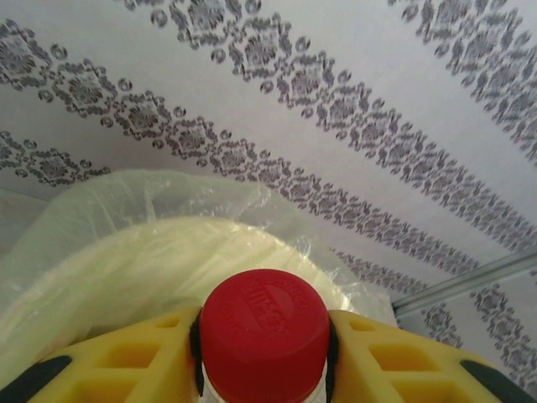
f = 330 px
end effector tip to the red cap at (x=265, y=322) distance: 1.8 cm
